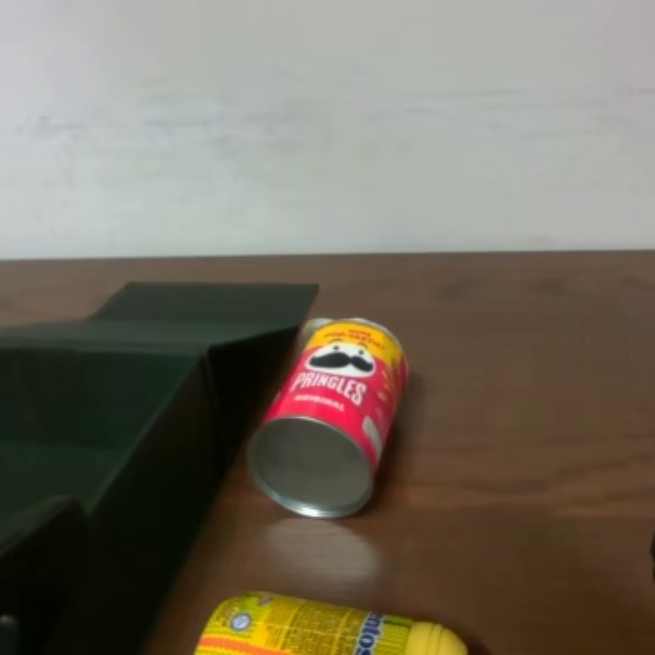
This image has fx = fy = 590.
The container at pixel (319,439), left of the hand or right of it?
left
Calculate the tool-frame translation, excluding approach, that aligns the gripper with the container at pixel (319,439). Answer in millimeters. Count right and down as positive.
[-23, 102]
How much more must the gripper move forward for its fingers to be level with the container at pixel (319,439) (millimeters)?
171
